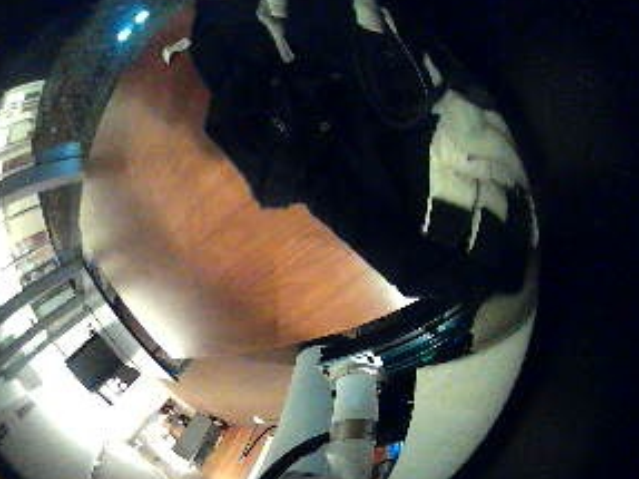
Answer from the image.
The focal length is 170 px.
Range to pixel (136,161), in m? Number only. 0.146
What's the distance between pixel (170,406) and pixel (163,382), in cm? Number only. 245.7
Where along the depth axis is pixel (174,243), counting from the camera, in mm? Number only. 193
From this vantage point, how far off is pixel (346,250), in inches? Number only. 7.9
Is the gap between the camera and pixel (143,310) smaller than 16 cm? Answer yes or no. no
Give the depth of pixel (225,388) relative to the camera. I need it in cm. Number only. 171.4
